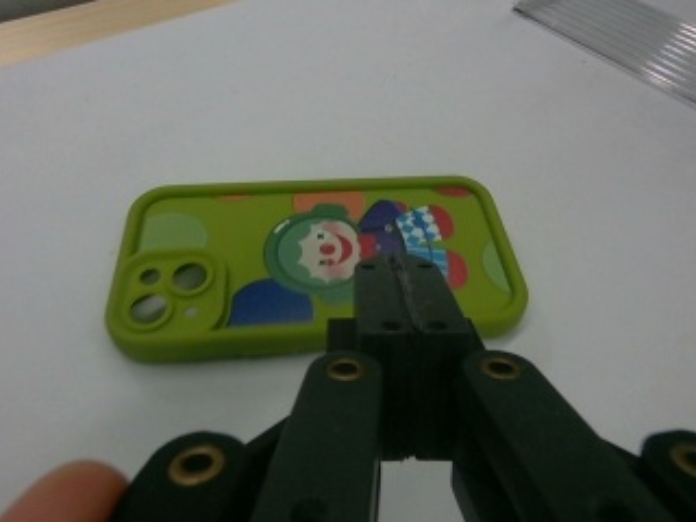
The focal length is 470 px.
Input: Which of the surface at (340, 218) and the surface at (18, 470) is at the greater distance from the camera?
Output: the surface at (340, 218)
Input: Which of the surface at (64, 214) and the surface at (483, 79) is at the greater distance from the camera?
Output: the surface at (483, 79)
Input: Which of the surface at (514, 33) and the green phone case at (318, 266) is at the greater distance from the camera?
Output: the surface at (514, 33)
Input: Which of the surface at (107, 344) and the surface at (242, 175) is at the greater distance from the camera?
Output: the surface at (242, 175)
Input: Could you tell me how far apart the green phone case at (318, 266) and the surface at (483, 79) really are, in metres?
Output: ~0.181 m
